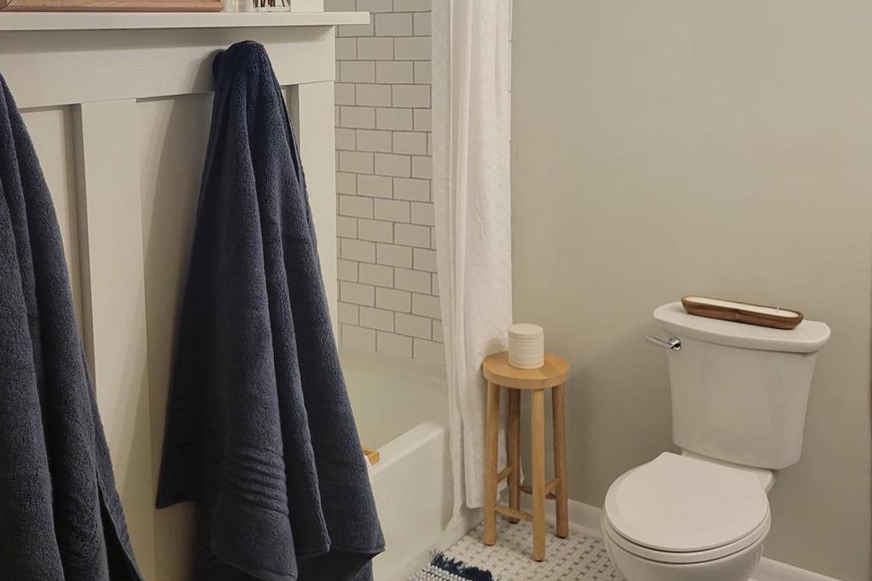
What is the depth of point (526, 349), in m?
2.951
